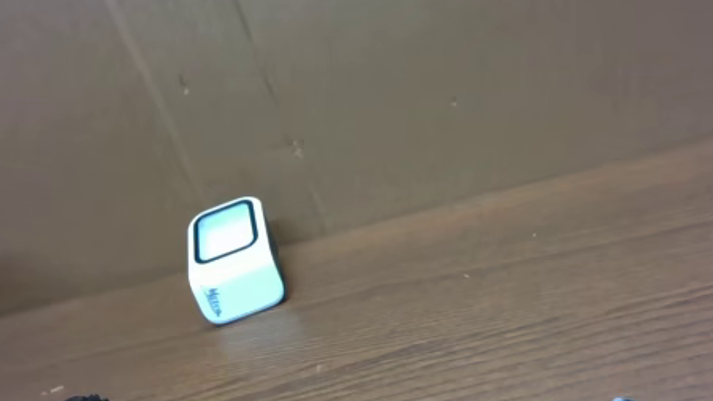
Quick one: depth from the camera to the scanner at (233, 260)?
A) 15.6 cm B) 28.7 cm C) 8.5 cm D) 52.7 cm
D

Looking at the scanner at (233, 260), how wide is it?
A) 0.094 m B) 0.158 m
A

